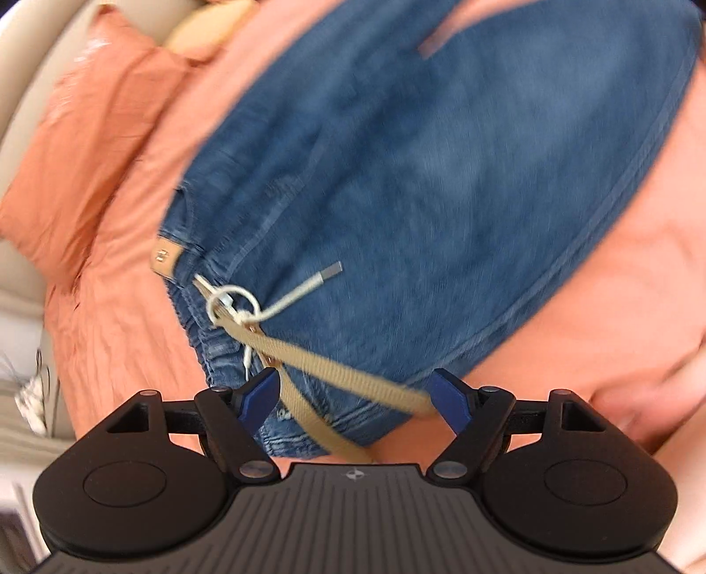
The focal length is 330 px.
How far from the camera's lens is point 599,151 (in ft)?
0.555

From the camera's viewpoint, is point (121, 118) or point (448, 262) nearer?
point (448, 262)

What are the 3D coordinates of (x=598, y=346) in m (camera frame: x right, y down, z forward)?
(0.145, 0.034, 0.155)

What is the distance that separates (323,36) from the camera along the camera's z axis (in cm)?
34.1

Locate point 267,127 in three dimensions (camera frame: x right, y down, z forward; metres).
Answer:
(-0.096, -0.175, 0.311)

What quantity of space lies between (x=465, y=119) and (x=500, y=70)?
0.263 ft

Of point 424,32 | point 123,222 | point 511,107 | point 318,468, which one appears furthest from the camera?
point 123,222

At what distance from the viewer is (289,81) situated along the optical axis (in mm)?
330

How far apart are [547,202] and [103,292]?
0.643m

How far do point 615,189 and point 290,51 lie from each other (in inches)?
16.96

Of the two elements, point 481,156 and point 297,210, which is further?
point 297,210

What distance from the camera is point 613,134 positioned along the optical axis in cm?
16.6

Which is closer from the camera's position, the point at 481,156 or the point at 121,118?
the point at 481,156

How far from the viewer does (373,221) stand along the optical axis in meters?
0.221

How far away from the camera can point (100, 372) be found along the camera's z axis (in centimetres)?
37.6

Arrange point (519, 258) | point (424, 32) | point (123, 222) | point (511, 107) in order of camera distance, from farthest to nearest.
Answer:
1. point (123, 222)
2. point (424, 32)
3. point (511, 107)
4. point (519, 258)

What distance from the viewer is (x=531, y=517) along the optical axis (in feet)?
0.135

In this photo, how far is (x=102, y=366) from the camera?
1.247 ft

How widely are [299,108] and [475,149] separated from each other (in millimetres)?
195

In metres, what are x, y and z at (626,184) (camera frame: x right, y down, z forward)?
(0.187, -0.074, 0.159)

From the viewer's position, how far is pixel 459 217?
0.633 ft

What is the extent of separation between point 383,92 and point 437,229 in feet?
0.502

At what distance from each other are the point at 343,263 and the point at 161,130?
0.615 m
